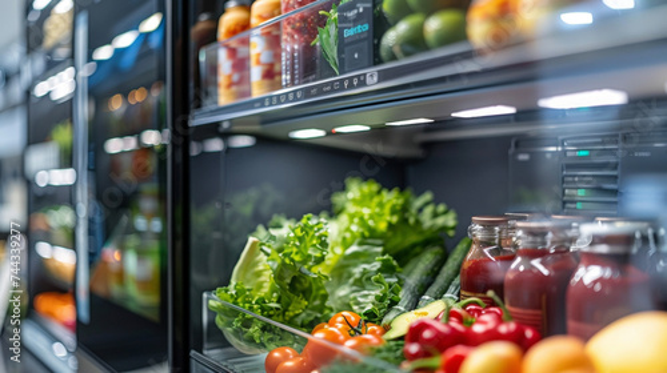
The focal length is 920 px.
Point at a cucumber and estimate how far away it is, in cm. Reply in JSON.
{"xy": [416, 281], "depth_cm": 121.4}
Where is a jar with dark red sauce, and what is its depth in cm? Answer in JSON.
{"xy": [606, 280], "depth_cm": 89.1}
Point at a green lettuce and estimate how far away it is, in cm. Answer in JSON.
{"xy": [276, 287], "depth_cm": 123.5}
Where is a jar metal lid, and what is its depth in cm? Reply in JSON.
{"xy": [610, 237], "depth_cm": 89.1}
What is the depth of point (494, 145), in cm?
125.1
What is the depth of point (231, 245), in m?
1.354
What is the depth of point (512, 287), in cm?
95.8
